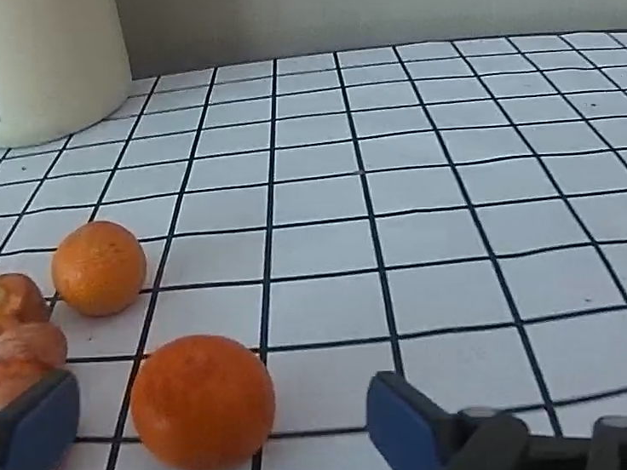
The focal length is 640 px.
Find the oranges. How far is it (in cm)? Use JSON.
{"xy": [204, 404], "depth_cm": 17.0}
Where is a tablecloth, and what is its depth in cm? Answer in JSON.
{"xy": [496, 251], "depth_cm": 24.5}
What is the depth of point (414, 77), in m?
0.409
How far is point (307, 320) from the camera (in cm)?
23.4
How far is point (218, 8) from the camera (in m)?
0.496
